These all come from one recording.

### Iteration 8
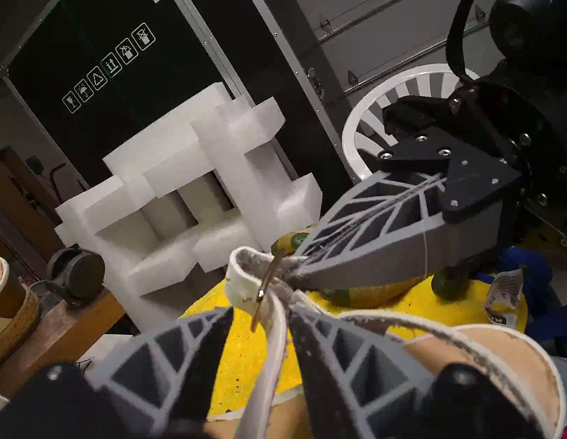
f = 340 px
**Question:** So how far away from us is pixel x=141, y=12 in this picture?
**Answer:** 995 mm.


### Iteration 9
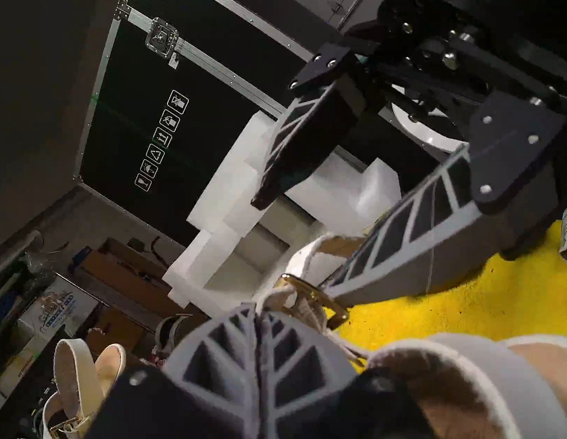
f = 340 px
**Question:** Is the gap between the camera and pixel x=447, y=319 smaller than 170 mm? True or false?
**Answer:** False.

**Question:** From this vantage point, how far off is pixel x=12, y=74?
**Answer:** 2258 mm.


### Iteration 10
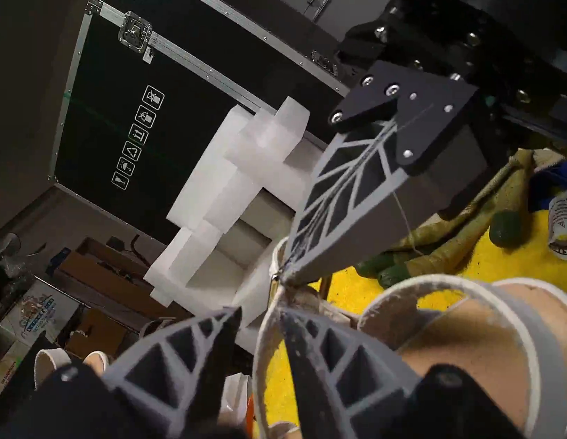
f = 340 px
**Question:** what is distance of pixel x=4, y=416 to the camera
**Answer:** 481 mm.

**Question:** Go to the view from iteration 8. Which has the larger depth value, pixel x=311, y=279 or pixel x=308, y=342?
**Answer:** Pixel x=311, y=279.

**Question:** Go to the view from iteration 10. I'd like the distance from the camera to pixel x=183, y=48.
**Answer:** 1016 mm.

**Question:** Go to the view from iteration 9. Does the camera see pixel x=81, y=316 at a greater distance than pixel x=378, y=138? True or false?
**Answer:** True.

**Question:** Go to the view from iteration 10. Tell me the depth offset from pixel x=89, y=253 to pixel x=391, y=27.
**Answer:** -2729 mm.

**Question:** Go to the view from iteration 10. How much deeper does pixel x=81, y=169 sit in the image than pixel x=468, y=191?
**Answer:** 1255 mm.

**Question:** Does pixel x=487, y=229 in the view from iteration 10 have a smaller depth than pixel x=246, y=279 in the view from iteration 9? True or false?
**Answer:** True.

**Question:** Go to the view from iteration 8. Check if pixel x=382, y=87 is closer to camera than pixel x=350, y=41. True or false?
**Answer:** True.

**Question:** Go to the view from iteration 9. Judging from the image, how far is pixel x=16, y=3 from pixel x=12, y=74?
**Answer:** 586 mm.

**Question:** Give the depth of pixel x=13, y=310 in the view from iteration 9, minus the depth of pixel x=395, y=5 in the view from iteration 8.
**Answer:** -803 mm.

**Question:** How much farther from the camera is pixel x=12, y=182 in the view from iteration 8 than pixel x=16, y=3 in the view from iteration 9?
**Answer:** 429 mm.

